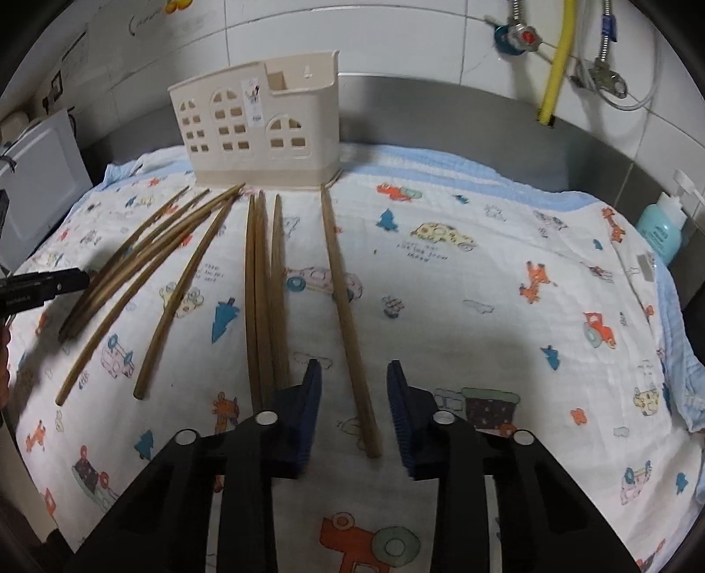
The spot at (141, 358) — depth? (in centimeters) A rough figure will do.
14
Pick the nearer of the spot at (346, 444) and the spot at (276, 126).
spot at (346, 444)
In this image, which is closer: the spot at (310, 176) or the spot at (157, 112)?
spot at (310, 176)
